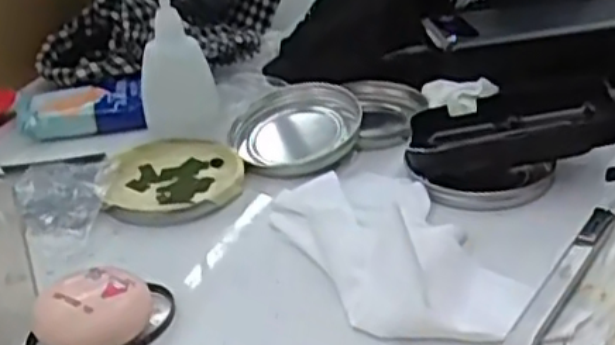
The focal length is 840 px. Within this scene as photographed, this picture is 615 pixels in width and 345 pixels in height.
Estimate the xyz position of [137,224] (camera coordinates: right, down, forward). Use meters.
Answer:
(-0.088, 0.027, 0.436)

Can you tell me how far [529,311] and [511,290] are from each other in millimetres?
20

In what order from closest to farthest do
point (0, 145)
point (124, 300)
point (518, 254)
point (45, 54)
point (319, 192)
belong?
point (124, 300)
point (518, 254)
point (319, 192)
point (0, 145)
point (45, 54)

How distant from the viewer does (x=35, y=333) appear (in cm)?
34.4

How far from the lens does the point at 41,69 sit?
589 millimetres

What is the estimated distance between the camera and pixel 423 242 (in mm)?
377

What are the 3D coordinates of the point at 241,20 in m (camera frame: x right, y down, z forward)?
(-0.051, -0.119, 0.660)

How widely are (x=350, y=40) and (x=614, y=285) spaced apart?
0.28m

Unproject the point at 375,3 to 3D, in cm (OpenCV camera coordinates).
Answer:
(4.8, -12.0, 59.9)

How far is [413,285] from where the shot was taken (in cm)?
35.0

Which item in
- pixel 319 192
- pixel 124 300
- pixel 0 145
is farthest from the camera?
pixel 0 145

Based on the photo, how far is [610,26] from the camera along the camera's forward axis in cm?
51.5

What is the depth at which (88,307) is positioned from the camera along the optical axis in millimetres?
340

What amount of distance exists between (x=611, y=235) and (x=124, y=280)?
0.23 meters

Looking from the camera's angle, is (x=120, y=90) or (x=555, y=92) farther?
(x=120, y=90)

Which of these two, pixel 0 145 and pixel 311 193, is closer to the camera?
pixel 311 193

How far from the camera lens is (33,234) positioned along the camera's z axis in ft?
1.37

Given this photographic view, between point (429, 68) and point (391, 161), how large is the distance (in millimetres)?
93

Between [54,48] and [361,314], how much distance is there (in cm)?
36.0

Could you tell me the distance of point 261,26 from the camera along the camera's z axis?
649 mm

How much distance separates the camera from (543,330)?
0.34 metres

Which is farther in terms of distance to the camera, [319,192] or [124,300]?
[319,192]

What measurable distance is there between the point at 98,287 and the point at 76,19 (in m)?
0.32
